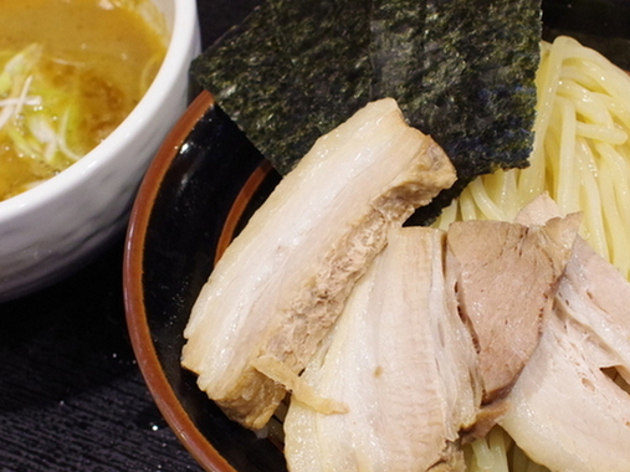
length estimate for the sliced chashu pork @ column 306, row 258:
8.8 centimeters.
